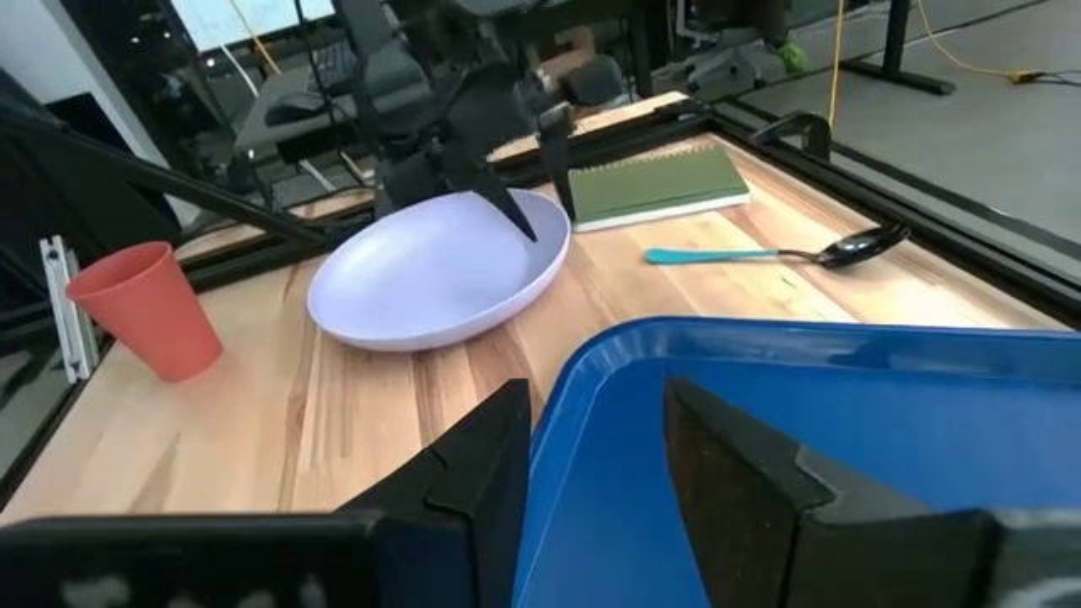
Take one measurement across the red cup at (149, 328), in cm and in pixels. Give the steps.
Real size: about 12.2 cm
Edges: (111, 256), (176, 380)
Size in pixels = sqrt((176 - 111)^2 + (380 - 256)^2) = 140 px
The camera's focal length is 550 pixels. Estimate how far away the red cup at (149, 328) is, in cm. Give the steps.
Distance = focal length * real size / size in pixels = 550 * 12.2 / 140 = 47.9 cm
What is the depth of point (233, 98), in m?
2.935
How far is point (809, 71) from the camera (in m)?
3.214
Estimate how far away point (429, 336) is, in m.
0.417
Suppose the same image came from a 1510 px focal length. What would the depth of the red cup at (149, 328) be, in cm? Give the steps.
Distance = focal length * real size / size in pixels = 1510 * 12.2 / 140 = 131.6 cm
